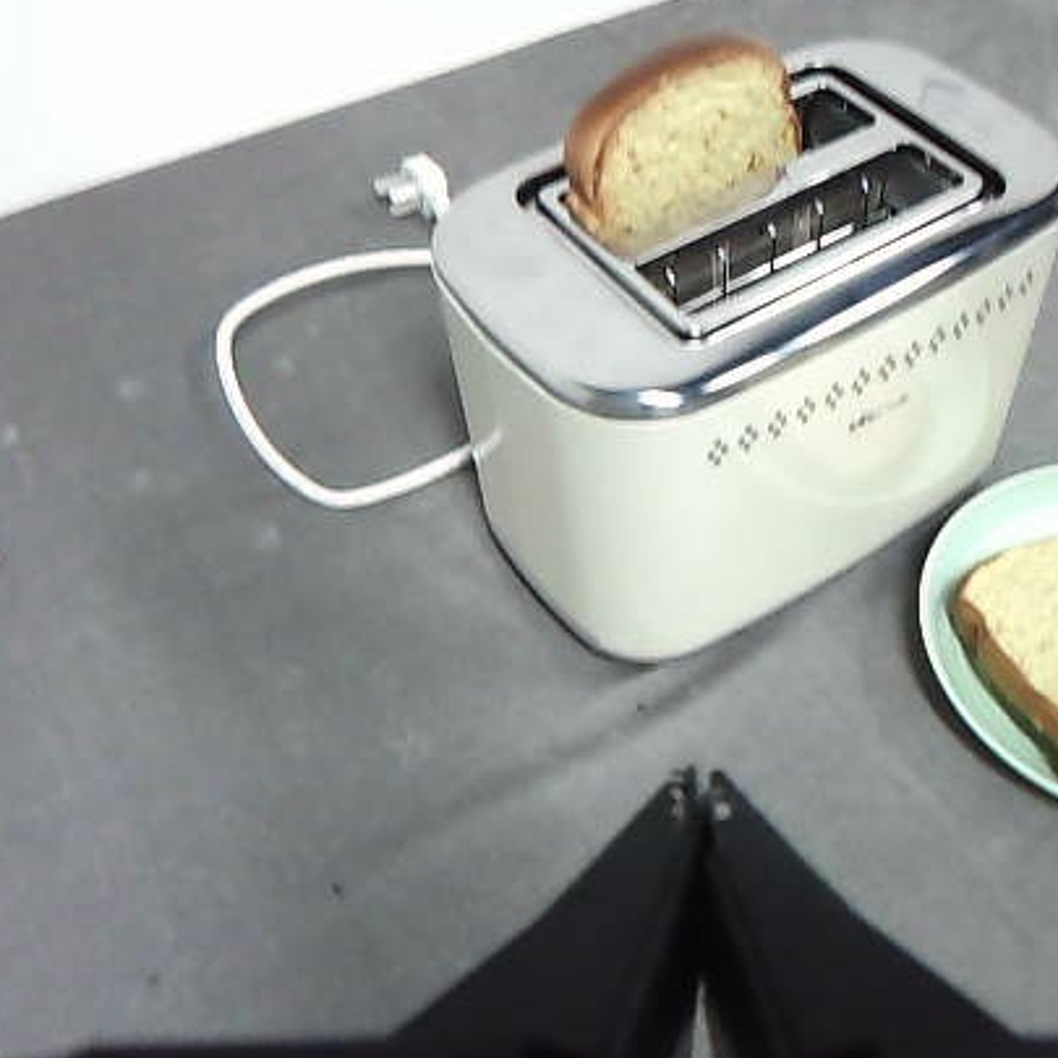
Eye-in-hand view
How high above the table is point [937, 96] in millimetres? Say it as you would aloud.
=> one hundred eighty-two millimetres
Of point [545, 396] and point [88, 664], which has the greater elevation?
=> point [545, 396]
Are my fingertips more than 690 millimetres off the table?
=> no
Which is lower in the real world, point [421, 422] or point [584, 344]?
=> point [421, 422]
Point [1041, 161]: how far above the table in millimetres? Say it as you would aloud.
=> one hundred eighty-one millimetres
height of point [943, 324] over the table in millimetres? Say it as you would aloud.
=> one hundred fifty-one millimetres
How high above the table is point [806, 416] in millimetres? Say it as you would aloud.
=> one hundred forty-two millimetres
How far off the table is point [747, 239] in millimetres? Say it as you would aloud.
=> one hundred seventy-three millimetres
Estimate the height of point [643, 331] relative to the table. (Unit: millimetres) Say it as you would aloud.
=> one hundred eighty-one millimetres
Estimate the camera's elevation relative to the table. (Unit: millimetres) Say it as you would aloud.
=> four hundred sixty-one millimetres
